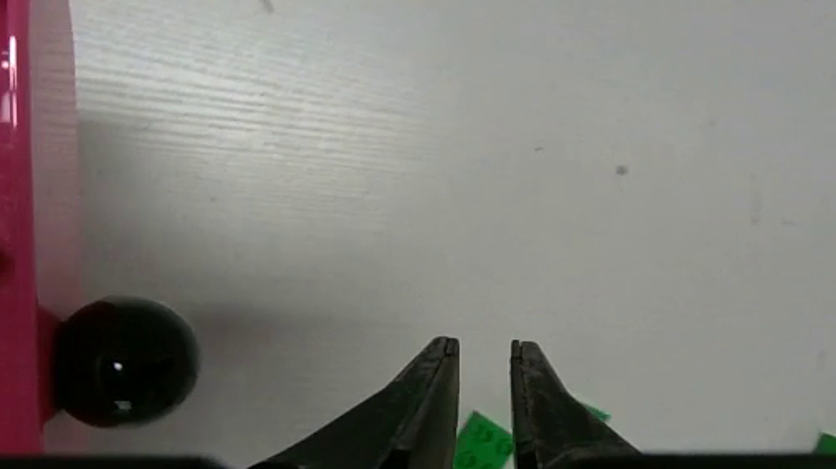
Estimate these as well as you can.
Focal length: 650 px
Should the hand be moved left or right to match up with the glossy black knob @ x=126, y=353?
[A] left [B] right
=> [A]
